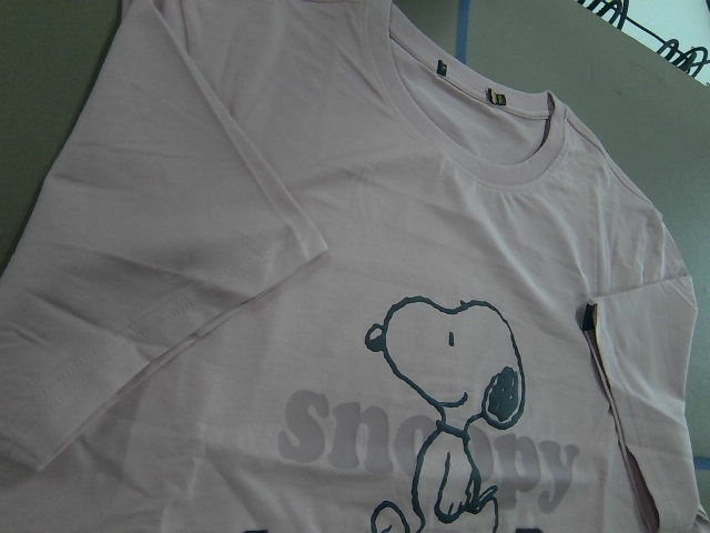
Along the viewing direction, how far away is the spot at [159, 470]?
Approximately 23.0 cm
For this image, determine the depth of the spot at [681, 378].
Approximately 42.5 cm
How far does the spot at [381, 97] lie from the point of view of this shot?
Approximately 34.3 cm
depth from camera for the spot at [259, 174]
Approximately 28.7 cm
does the spot at [585, 319] exceed 20 cm in distance from the camera
Write 1 for yes and 0 for no.
1
What depth does the camera see the spot at [448, 500] at?
Approximately 29.6 cm
